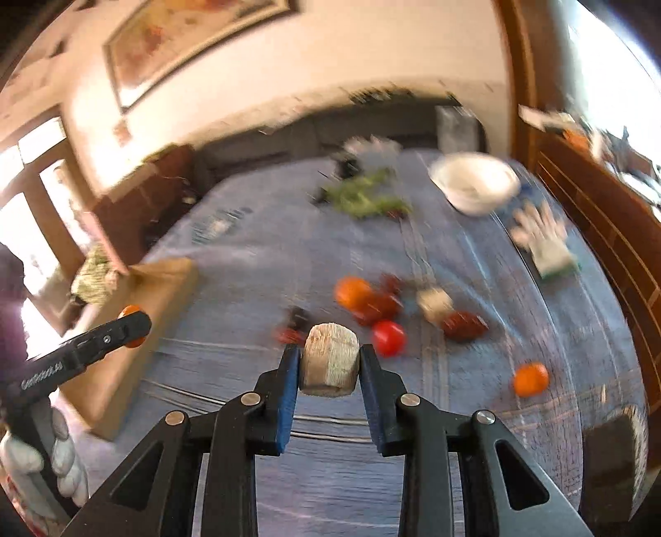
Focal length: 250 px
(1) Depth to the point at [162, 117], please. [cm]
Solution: ~145.9 centimetres
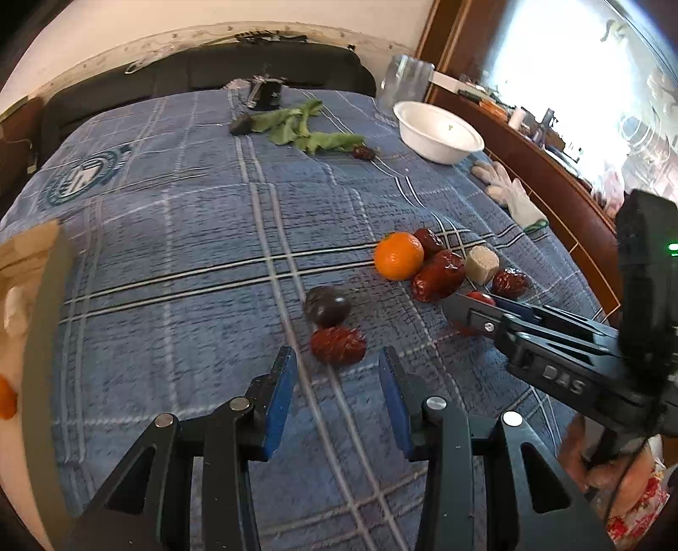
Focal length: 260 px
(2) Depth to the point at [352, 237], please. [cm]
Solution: ~20.0 centimetres
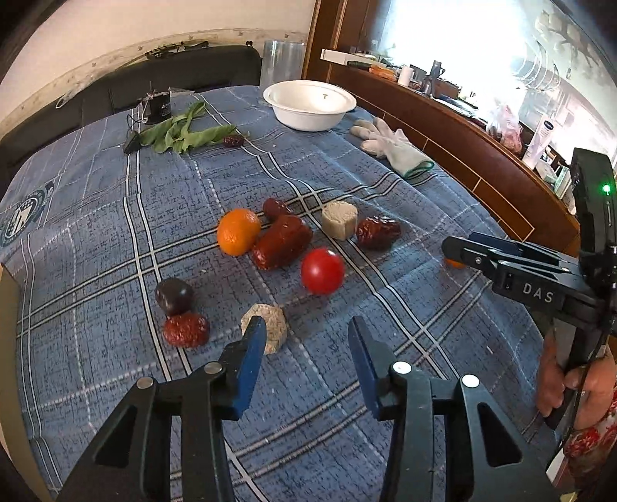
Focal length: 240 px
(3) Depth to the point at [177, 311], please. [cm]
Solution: ~12.6 centimetres
